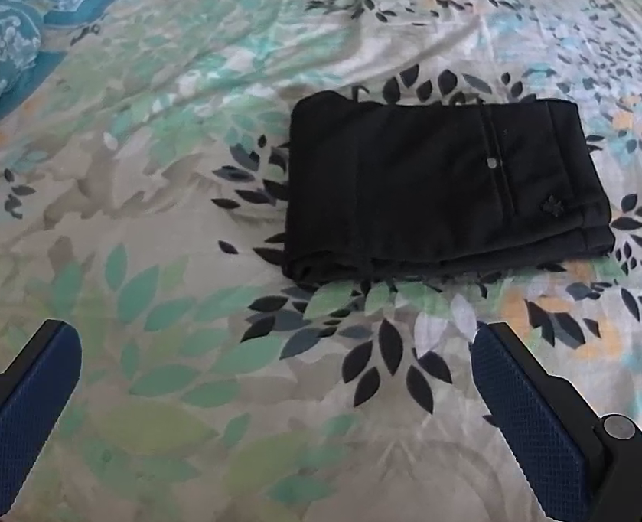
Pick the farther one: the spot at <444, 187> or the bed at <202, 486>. The spot at <444, 187>.
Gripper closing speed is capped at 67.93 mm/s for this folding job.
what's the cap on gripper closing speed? The closing speed is capped at 67.93 mm/s.
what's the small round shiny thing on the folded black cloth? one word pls Button
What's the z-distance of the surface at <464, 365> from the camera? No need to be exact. Approx. 14 inches.
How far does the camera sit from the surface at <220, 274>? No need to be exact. Approx. 17 inches.
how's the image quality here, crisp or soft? It's a bit soft, with fine detail smeared in the fabric print.
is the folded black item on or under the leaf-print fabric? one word On
